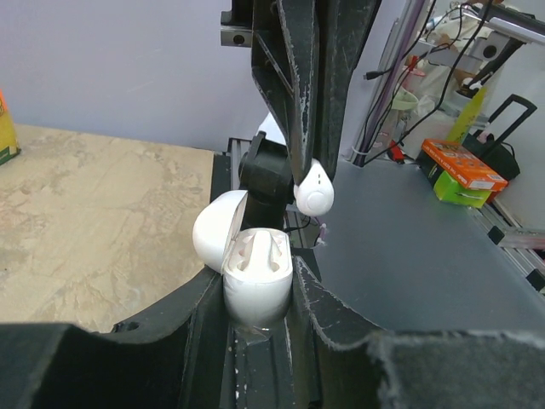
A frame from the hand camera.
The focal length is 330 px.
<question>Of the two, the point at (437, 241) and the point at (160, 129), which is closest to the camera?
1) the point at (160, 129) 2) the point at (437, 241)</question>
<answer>2) the point at (437, 241)</answer>
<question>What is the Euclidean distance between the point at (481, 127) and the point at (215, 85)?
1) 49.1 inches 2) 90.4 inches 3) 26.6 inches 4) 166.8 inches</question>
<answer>1) 49.1 inches</answer>
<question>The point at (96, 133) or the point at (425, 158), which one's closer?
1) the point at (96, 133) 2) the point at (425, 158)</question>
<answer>1) the point at (96, 133)</answer>
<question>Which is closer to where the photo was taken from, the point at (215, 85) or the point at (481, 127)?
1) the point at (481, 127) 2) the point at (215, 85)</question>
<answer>2) the point at (215, 85)</answer>
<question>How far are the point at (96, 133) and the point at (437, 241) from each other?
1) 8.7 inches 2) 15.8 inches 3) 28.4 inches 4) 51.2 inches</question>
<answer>3) 28.4 inches</answer>
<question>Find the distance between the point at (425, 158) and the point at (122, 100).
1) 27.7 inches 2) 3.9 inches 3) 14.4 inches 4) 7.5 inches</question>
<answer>1) 27.7 inches</answer>
